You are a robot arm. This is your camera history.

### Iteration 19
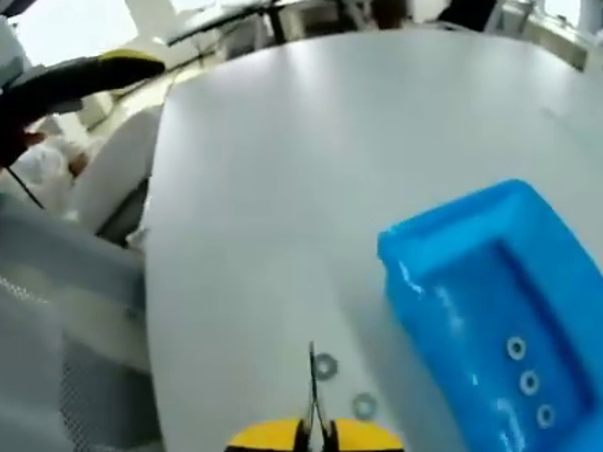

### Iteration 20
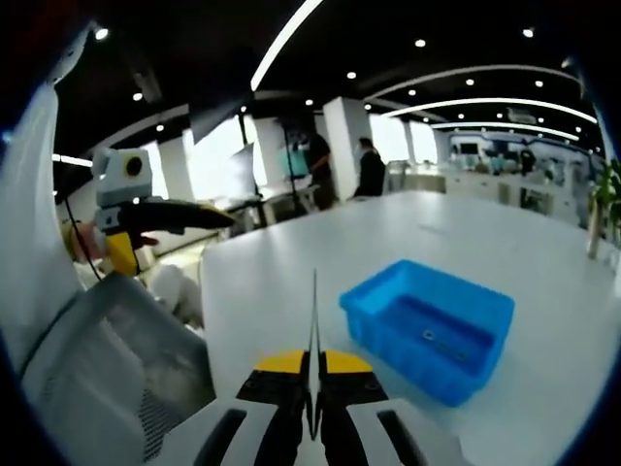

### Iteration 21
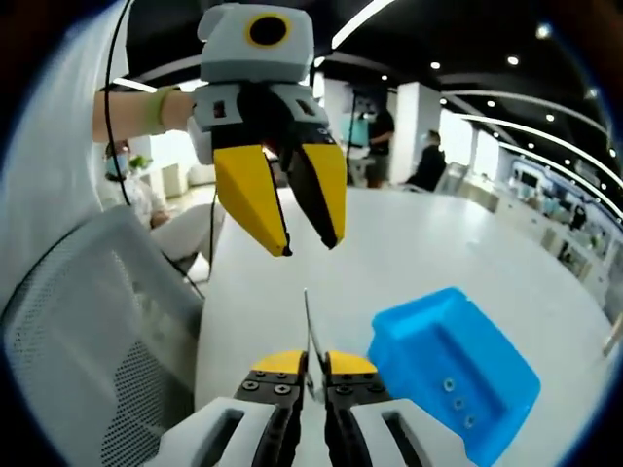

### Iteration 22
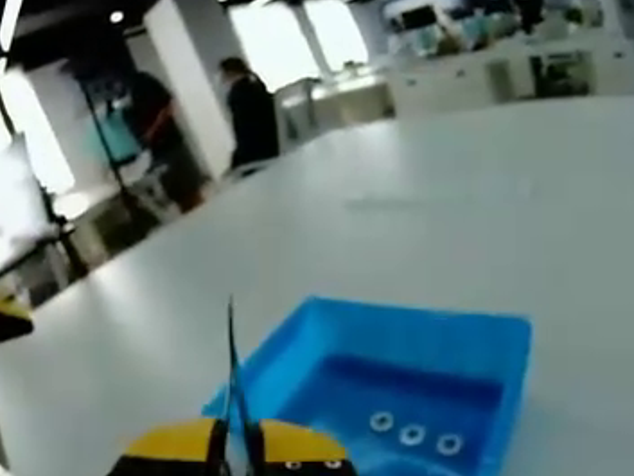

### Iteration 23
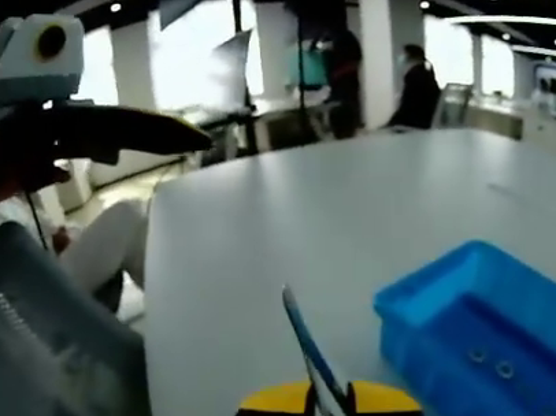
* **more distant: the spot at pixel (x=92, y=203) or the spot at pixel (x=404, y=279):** The spot at pixel (x=92, y=203).
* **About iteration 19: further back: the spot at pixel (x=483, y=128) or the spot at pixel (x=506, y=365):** The spot at pixel (x=483, y=128).
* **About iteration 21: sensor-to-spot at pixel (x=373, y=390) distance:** 6.2 cm.
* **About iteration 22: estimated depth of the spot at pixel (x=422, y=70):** 244.6 cm.
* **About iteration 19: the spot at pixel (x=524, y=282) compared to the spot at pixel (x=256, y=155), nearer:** The spot at pixel (x=524, y=282).
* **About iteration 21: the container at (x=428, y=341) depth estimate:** 19.1 cm.
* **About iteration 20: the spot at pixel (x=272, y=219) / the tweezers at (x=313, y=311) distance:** 276.5 cm.
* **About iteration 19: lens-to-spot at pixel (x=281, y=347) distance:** 16.8 cm.
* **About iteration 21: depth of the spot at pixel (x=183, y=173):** 312.7 cm.
